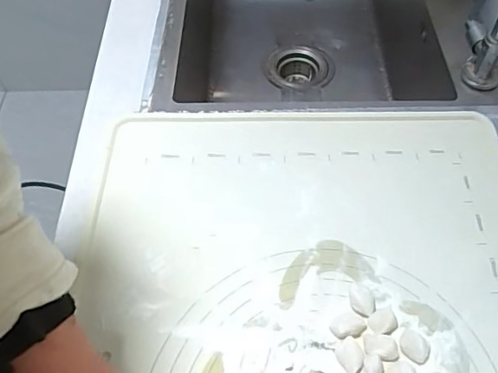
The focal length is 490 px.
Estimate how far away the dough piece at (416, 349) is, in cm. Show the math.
Edges: (399, 336), (429, 357)
Physical size ≈ 3.1 cm
Apparent size = sqrt((429 - 399)^2 + (357 - 336)^2) = 37 px
Depth = focal length * physical size / apparent size = 490 * 3.1 / 37 = 41.1 cm
